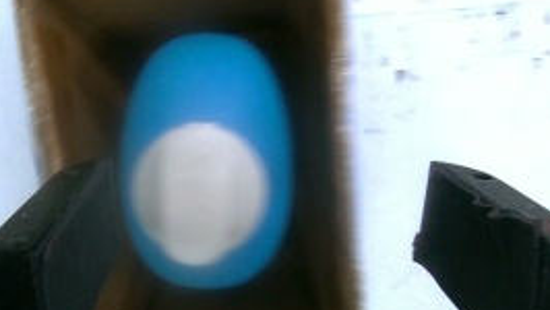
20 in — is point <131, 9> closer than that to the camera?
yes
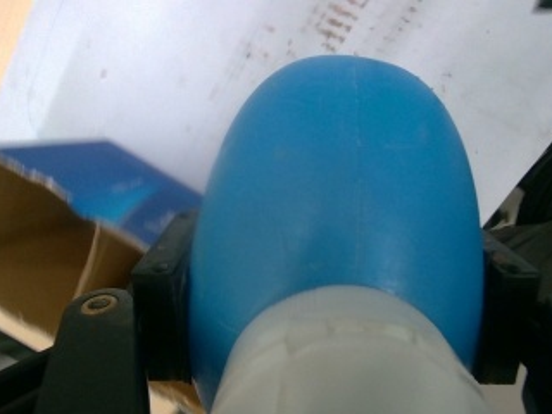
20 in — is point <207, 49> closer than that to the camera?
yes
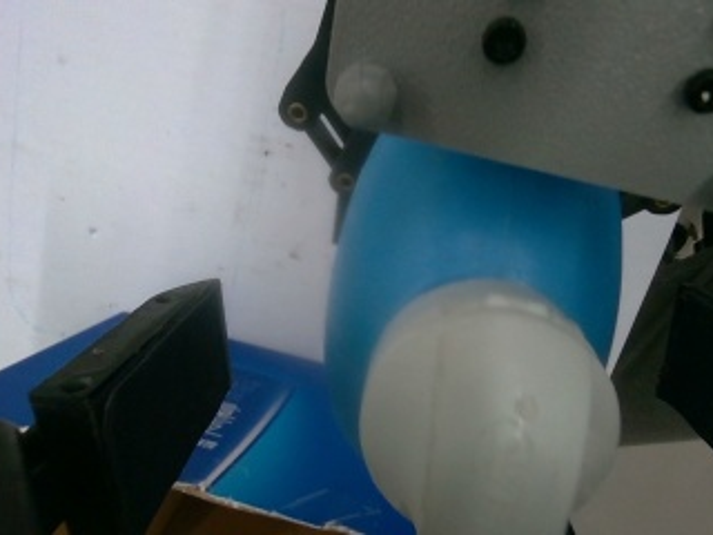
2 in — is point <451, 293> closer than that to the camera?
no
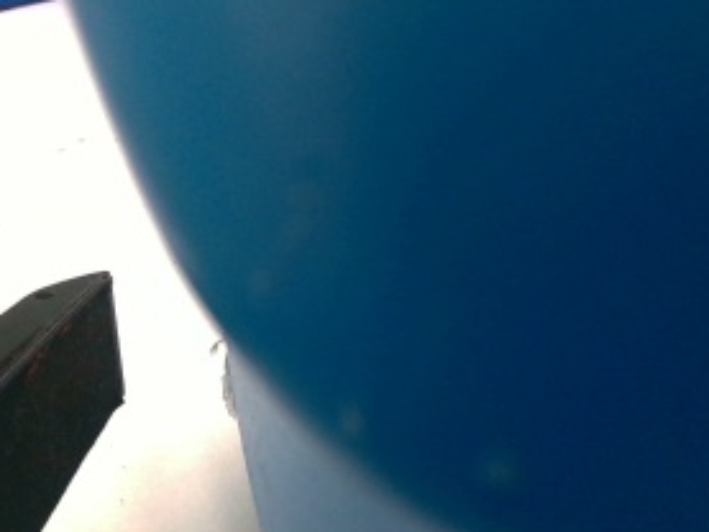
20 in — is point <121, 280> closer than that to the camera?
yes
